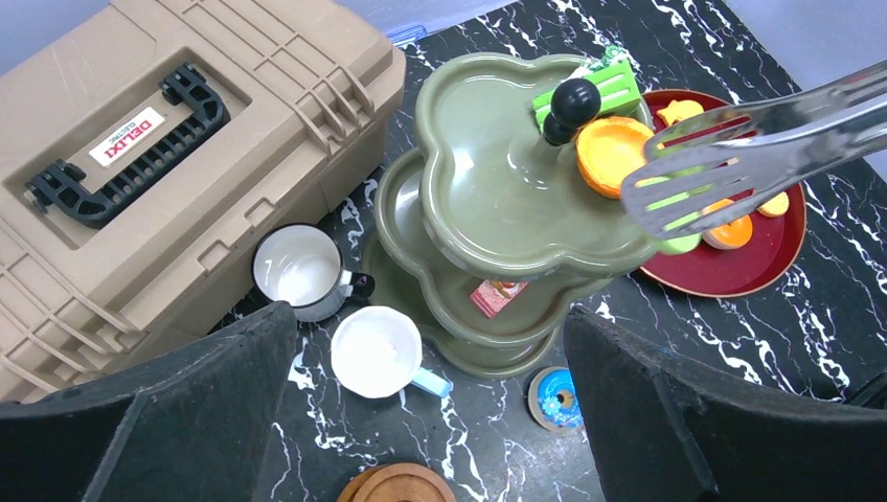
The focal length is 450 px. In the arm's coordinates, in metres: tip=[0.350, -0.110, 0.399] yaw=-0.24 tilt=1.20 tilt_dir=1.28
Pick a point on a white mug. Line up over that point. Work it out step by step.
White mug: pixel (377, 340)
Going straight down, the gripper lands at: (398, 371)
Offset right in the image ≈ -0.021 m
Offset up in the image ≈ 0.028 m
Image right, in the arm's axes = (cos(yaw), sin(yaw)) = (cos(-0.24), sin(-0.24)) = (0.971, -0.238)
Image up, in the arm's axes = (-sin(yaw), cos(yaw)) = (0.238, 0.971)
Move = offset right × image right + offset up × image up = -0.021 × (0.971, -0.238) + 0.028 × (0.238, 0.971) = (-0.014, 0.032) m
New position = tip + move = (0.350, -0.110) + (-0.014, 0.032) = (0.336, -0.078) m
Distance to move = √((-0.014)² + 0.032²) = 0.035 m
Lined up before moving (within 0.02 m)? 0.035 ≥ 0.02, so no
